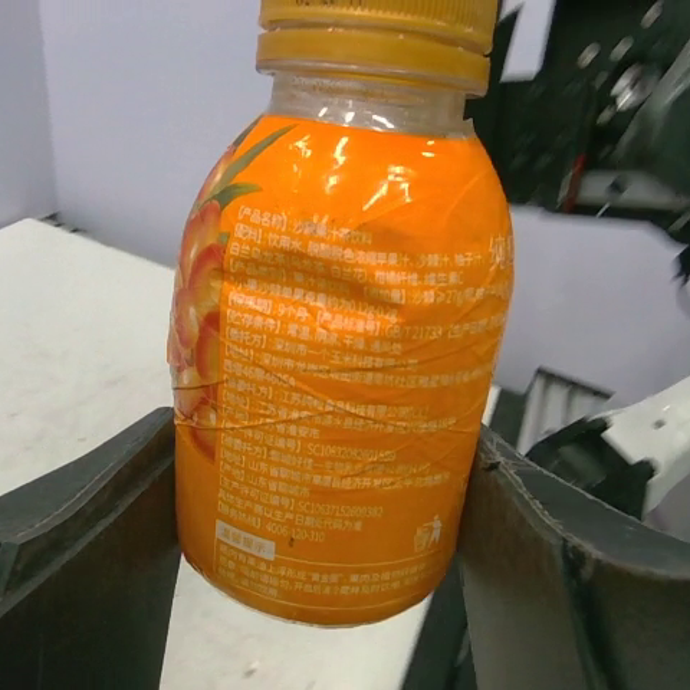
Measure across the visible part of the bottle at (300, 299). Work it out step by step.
True size ~ 5.5 cm
Endpoints: (176, 284), (503, 325)
Size in pixels = sqrt((503 - 176)**2 + (325 - 284)**2) = 330 px
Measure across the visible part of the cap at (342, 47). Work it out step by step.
True size ~ 3.7 cm
Endpoints: (258, 47), (490, 47)
Size in pixels = 490 - 258 = 232 px
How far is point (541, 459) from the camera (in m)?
0.446
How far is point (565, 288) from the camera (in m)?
0.710
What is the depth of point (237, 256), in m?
0.095
